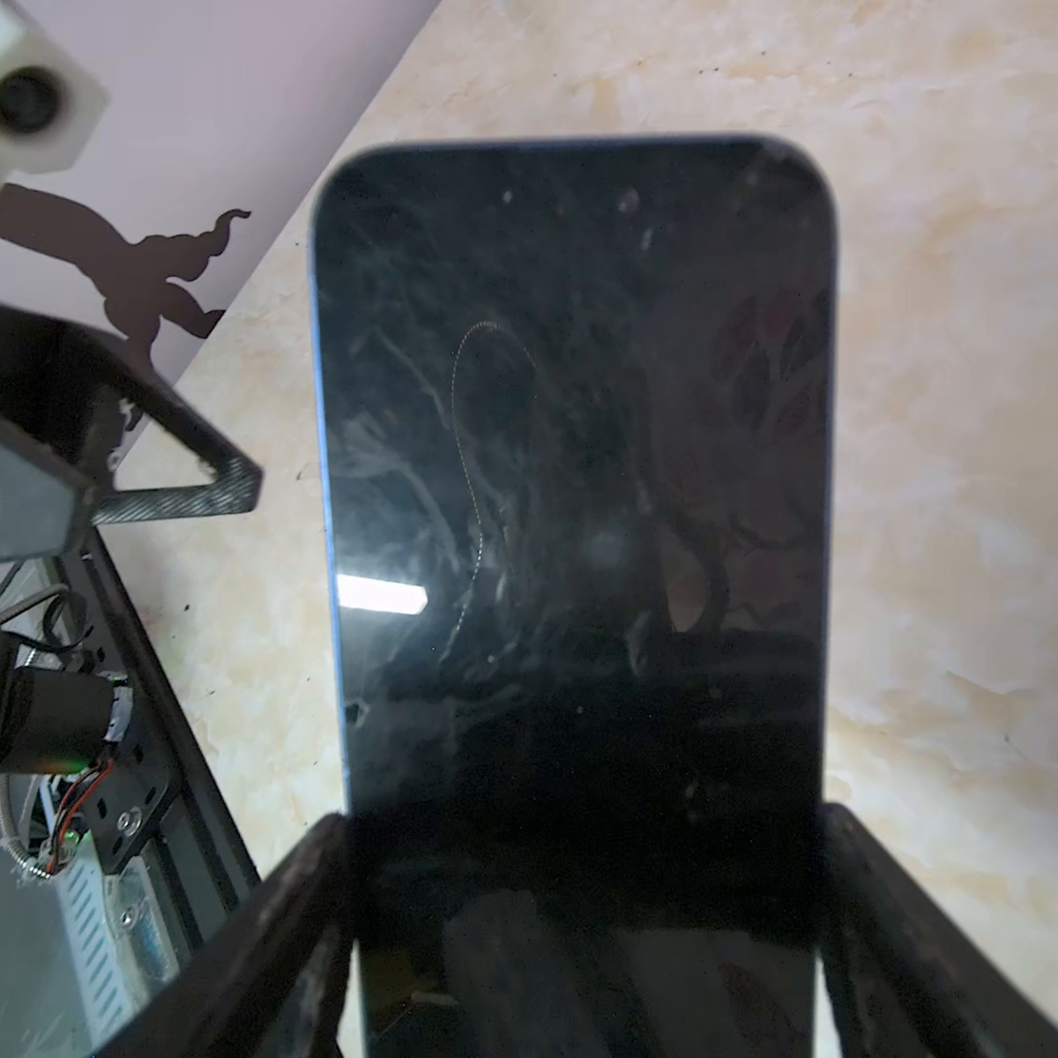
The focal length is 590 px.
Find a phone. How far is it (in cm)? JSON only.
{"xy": [576, 302], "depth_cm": 7.9}
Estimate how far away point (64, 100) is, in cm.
16.7
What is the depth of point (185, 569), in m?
0.472
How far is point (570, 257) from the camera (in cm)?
7.9
